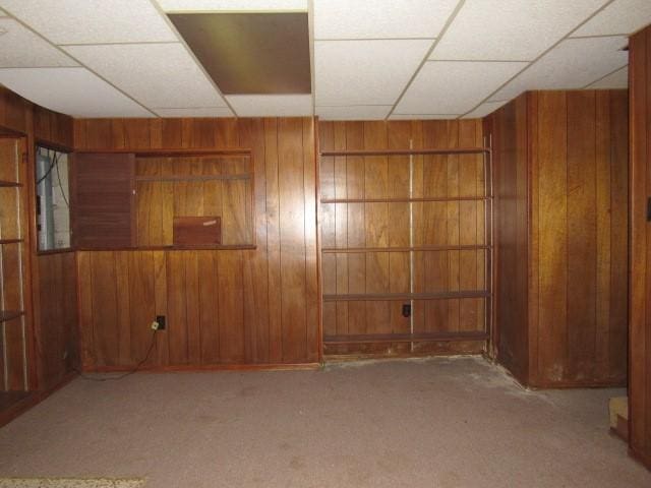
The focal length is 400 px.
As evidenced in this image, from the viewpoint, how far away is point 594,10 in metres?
1.75

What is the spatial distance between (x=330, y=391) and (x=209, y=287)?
52.5 inches

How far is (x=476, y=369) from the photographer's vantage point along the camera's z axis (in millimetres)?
3330

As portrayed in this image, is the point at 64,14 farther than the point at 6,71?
No

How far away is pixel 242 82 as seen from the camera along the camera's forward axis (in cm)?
255

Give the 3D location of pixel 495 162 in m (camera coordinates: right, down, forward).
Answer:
(1.44, -0.69, 3.40)

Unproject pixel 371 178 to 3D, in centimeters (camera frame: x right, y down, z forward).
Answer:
(42, -59, 365)

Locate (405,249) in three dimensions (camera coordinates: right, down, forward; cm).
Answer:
(69, 5, 348)

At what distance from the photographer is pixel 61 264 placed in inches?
125

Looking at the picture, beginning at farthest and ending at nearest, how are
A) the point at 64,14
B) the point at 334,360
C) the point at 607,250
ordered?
the point at 334,360, the point at 607,250, the point at 64,14

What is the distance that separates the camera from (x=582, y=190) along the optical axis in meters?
2.81

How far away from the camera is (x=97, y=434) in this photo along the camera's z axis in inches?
94.0

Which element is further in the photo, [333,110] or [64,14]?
[333,110]

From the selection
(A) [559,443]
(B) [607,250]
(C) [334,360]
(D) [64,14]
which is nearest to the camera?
(D) [64,14]

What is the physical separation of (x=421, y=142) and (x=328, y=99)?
1.12 metres

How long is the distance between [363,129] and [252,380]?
2335 mm

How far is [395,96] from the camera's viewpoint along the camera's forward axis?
2861mm

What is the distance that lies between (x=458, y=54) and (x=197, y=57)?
1.40 metres

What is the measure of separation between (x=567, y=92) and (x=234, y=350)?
126 inches

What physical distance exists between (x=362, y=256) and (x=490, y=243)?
1.12m

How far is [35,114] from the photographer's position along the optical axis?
287 cm

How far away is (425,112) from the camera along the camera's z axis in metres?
3.31

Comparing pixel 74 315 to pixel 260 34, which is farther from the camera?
pixel 74 315
